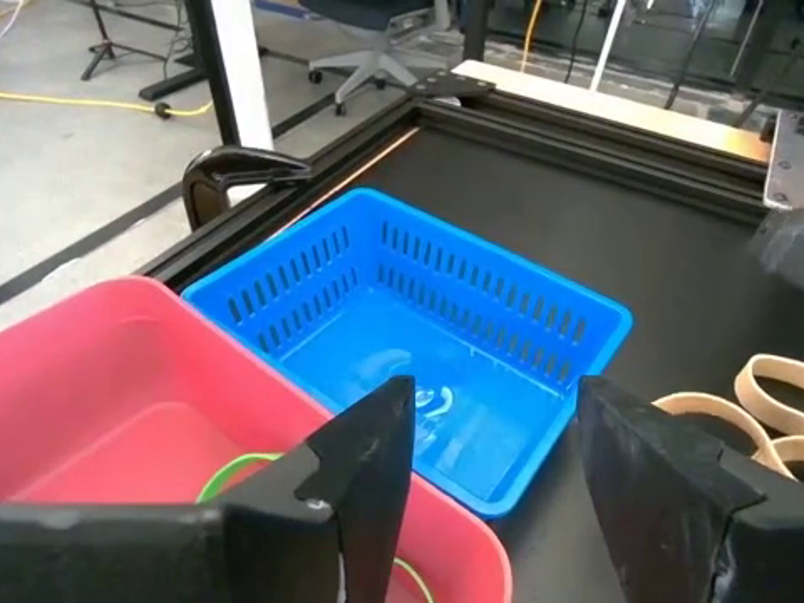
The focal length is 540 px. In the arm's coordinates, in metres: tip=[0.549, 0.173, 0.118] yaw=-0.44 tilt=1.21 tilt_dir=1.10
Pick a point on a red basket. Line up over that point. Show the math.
Red basket: at (96, 409)
Spot straight below the gripper: (473, 534)
Offset right in the picture: about -0.148 m
Offset up in the picture: about 0.068 m
Picture right, in the arm's axes = (cos(yaw), sin(yaw)) = (cos(-0.44), sin(-0.44)) = (0.905, -0.426)
Picture up, in the arm's axes = (-sin(yaw), cos(yaw)) = (0.426, 0.905)
Move = offset right * picture right + offset up * picture up = -0.148 * (0.905, -0.426) + 0.068 * (0.426, 0.905) = (-0.105, 0.125) m
Target = tip + move = (0.549, 0.173) + (-0.105, 0.125) = (0.444, 0.298) m
Length of the move = sqrt((-0.105)^2 + 0.125^2) = 0.163 m
Already lined up (within 0.02 m)? 0.163 >= 0.02, so no
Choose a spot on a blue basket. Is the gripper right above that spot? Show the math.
Blue basket: at (374, 295)
Spot straight below the gripper: (473, 534)
Offset right in the picture: about -0.045 m
Offset up in the picture: about 0.158 m
Picture right, in the arm's axes = (cos(yaw), sin(yaw)) = (cos(-0.44), sin(-0.44)) = (0.905, -0.426)
Picture up, in the arm's axes = (-sin(yaw), cos(yaw)) = (0.426, 0.905)
Move = offset right * picture right + offset up * picture up = -0.045 * (0.905, -0.426) + 0.158 * (0.426, 0.905) = (0.027, 0.162) m
Target = tip + move = (0.549, 0.173) + (0.027, 0.162) = (0.576, 0.335) m
Length of the move = sqrt(0.027^2 + 0.162^2) = 0.164 m
Lined up (within 0.02 m)? 0.164 >= 0.02, so no
